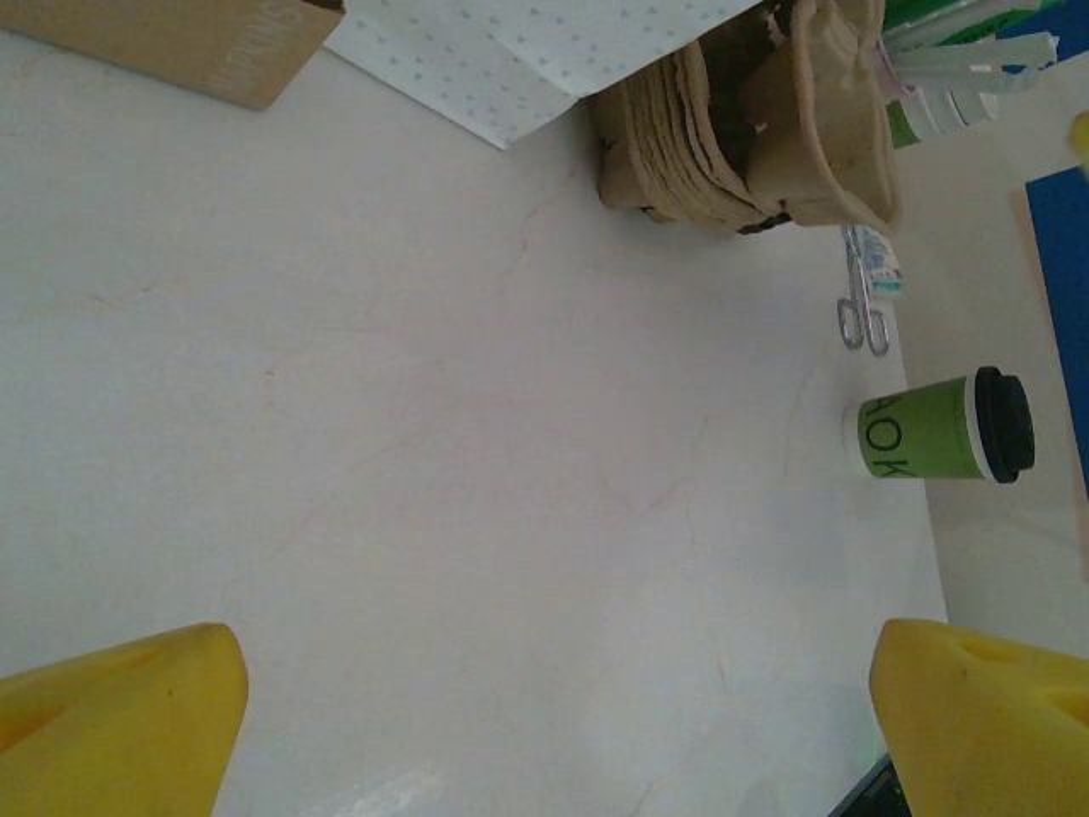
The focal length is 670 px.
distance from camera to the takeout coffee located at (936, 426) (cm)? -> That's 49.8 cm.
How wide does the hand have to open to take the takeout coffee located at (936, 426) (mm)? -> Looks like 74 mm.
